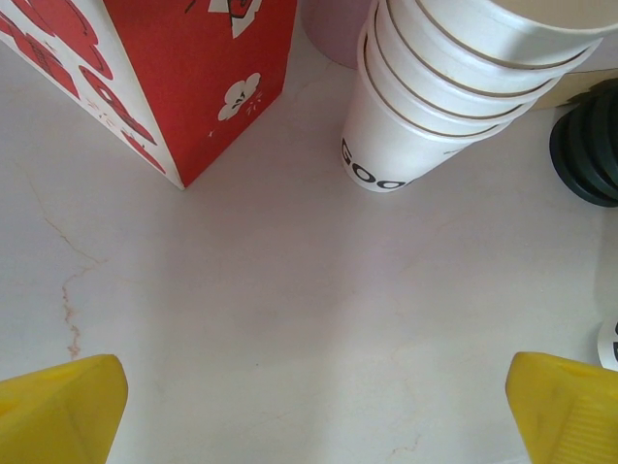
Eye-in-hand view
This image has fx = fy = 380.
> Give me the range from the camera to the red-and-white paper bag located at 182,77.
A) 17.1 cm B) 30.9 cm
A
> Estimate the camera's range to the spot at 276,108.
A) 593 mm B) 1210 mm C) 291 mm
C
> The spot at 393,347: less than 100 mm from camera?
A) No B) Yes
A
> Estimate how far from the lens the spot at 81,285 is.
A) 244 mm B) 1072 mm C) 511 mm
A
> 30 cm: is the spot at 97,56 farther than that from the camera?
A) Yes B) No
B
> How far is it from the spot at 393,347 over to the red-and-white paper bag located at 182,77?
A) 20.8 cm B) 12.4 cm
A
